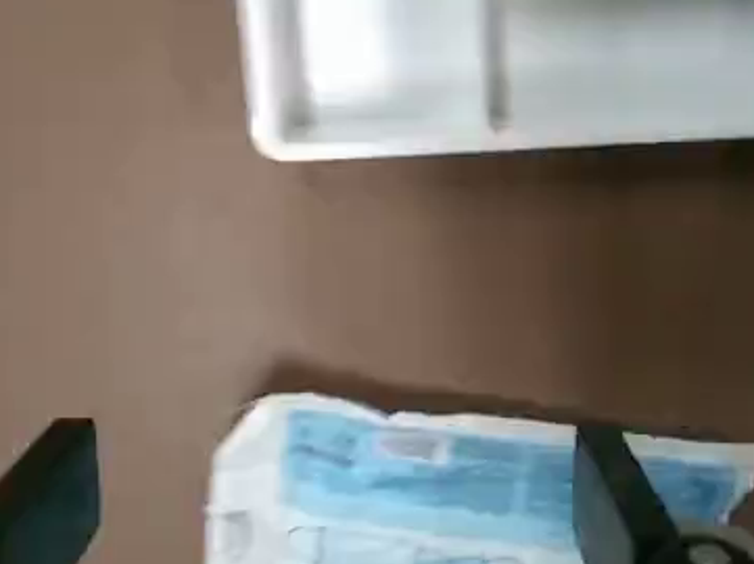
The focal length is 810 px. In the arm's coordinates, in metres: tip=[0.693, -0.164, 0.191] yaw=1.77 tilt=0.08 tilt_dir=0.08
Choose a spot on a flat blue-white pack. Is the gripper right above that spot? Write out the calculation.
Flat blue-white pack: at (473, 519)
Spot straight below the gripper: (376, 192)
Gap right in the image ≈ 0.043 m
Gap up in the image ≈ -0.149 m
Image right, in the arm's axes = (cos(yaw), sin(yaw)) = (cos(1.77), sin(1.77)) = (-0.198, 0.980)
Image up, in the arm's axes = (-sin(yaw), cos(yaw)) = (-0.980, -0.198)
Move = gap right * image right + gap up * image up = 0.043 * (-0.198, 0.980) + (-0.149) * (-0.980, -0.198) = (0.138, 0.072) m
Target = tip + move = (0.693, -0.164) + (0.138, 0.072) = (0.831, -0.092) m
Distance to move = sqrt(0.138^2 + 0.072^2) = 0.156 m
Lined up (within 0.02 m)? 0.156 >= 0.02, so no
